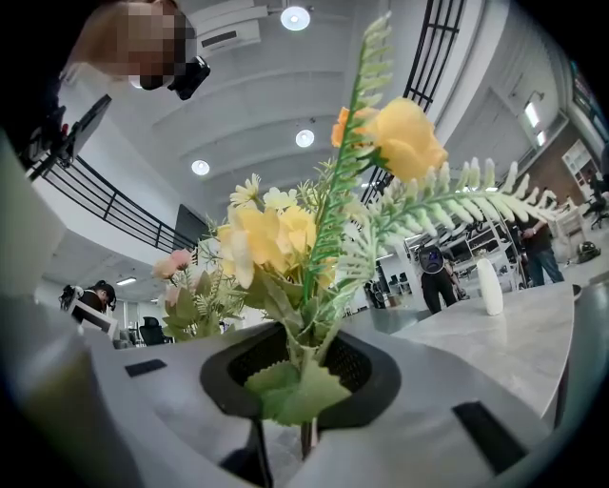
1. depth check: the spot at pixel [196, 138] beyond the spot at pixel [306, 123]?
no
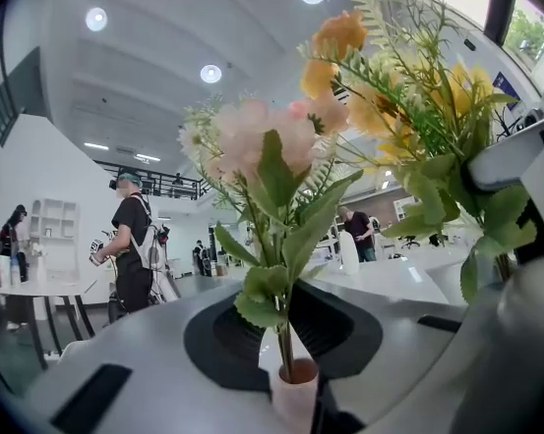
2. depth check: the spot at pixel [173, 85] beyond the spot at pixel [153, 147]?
no
